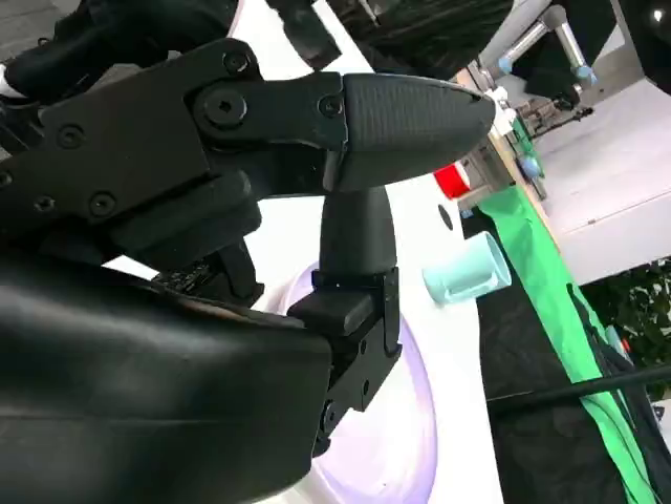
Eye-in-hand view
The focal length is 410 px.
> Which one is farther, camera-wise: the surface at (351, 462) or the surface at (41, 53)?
surface at (41, 53)
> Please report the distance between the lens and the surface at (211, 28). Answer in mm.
753
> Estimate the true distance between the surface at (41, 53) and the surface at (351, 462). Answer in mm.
911
